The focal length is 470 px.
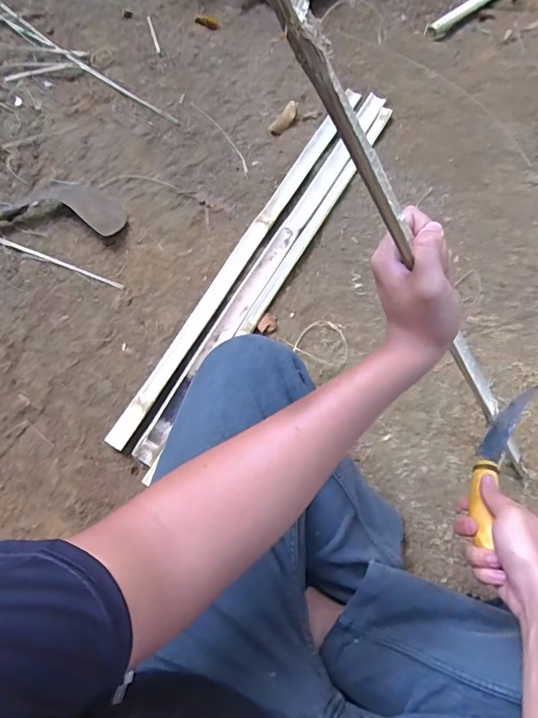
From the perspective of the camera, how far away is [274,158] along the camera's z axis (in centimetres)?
99.0

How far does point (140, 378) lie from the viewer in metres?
0.806

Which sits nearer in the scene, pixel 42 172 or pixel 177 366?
pixel 177 366

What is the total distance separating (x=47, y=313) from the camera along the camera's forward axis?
85.5 cm

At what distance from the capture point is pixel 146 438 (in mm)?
762

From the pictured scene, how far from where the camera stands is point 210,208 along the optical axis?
933 millimetres

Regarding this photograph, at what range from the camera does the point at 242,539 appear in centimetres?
32.7

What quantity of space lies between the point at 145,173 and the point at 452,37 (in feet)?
2.663

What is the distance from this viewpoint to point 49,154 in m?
0.985

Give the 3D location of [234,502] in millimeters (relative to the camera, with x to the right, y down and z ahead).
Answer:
(-24, 101, 331)

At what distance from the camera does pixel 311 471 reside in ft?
1.175

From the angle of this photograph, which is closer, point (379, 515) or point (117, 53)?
point (379, 515)

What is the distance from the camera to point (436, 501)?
72.6cm

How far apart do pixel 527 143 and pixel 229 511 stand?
1.025m

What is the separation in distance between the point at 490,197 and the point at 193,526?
88.5cm

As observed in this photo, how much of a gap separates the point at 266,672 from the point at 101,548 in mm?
264

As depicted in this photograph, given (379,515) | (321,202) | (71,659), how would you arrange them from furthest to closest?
(321,202) > (379,515) > (71,659)

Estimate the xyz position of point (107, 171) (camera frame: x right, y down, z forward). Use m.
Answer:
(-0.334, -0.387, 0.963)

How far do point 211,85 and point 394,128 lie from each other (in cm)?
42.2

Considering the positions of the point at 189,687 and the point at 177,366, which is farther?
the point at 177,366

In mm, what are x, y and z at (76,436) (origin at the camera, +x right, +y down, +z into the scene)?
(-319, 128, 779)

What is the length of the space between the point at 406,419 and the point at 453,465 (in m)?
0.100

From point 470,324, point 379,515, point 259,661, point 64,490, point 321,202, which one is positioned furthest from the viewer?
point 321,202
